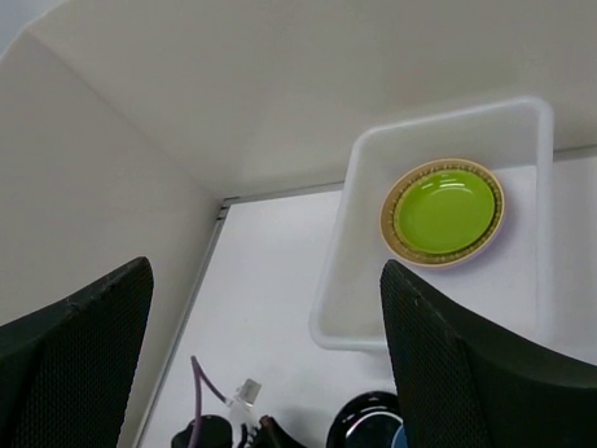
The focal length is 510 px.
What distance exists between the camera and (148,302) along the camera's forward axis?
144mm

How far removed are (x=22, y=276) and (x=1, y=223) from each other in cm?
9.6

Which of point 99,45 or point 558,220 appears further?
point 99,45

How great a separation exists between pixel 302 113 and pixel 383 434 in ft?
1.72

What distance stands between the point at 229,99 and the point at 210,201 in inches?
14.59

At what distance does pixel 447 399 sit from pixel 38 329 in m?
0.07

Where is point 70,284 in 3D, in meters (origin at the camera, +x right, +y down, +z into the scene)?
(-0.415, 0.109, 0.915)

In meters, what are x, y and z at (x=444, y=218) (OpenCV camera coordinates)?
(0.231, -0.010, 0.812)

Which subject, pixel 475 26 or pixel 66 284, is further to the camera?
pixel 66 284

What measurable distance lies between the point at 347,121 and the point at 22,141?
1.854ft

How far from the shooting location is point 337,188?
1024mm

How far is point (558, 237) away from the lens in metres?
0.73

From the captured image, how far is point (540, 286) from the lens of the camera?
0.58 m

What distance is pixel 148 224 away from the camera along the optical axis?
1.07m

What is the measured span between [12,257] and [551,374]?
36.17 inches

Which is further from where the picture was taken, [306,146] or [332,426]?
[306,146]

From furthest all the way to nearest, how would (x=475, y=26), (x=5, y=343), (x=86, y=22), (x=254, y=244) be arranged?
(x=254, y=244)
(x=86, y=22)
(x=475, y=26)
(x=5, y=343)

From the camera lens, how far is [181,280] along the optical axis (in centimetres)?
112.6

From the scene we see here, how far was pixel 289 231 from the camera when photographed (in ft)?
3.38

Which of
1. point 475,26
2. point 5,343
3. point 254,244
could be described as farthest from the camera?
point 254,244

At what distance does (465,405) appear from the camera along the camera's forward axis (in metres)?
0.08

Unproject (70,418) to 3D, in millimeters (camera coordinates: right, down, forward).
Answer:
(-42, 36, 94)

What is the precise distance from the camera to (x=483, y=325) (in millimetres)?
95
